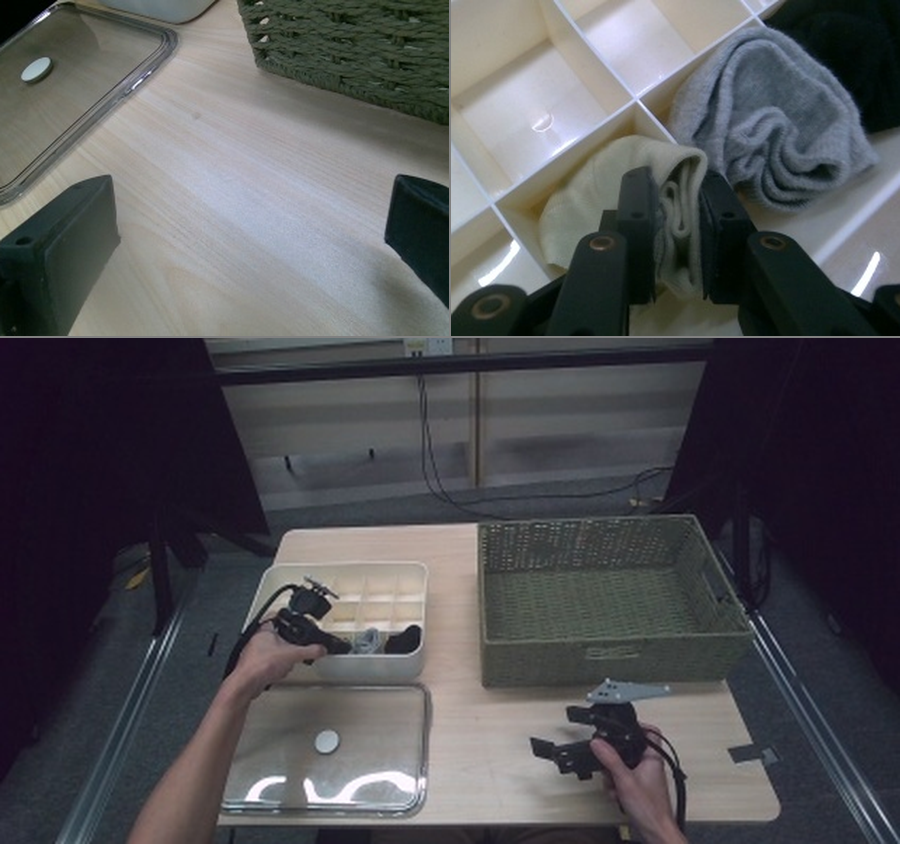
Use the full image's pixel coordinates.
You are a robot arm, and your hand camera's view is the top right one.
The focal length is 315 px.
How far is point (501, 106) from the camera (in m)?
0.147
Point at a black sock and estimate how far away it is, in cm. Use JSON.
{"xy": [866, 50], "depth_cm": 10.3}
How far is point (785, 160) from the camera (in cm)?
9.5
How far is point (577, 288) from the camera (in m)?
0.055
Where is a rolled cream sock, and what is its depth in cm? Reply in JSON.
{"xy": [602, 185], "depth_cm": 9.6}
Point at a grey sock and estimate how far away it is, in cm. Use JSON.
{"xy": [776, 136], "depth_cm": 9.9}
